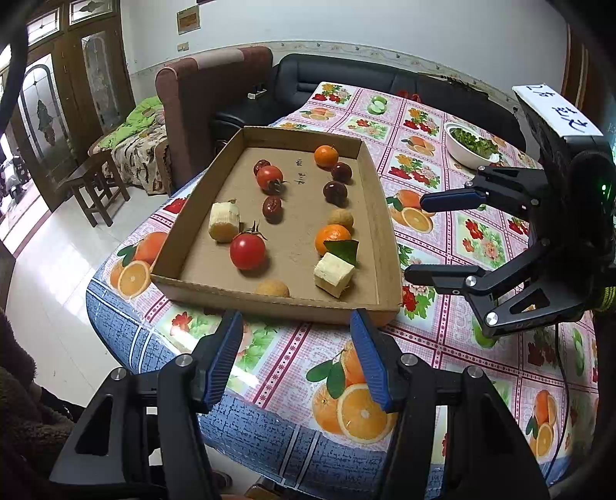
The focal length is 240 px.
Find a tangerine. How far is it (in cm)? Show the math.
Pixel: (332, 231)
Edges: (315, 245), (345, 228)
Span in pixels = √((345 − 315)² + (245 − 228)²) = 34 px
Real span ≈ 3.2 cm
Distance = focal length × real span ÷ span in pixels = 240 × 3.2 ÷ 34 = 22.6 cm
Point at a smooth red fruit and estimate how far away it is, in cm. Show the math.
Pixel: (246, 249)
Edges: (247, 232), (247, 269)
Span in pixels = 269 − 232 = 37 px
Real span ≈ 3.2 cm
Distance = focal length × real span ÷ span in pixels = 240 × 3.2 ÷ 37 = 20.8 cm
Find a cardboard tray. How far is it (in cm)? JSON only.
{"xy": [193, 269], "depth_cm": 21.5}
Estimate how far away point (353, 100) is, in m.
0.511
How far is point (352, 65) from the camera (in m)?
1.173
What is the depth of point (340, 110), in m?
0.504
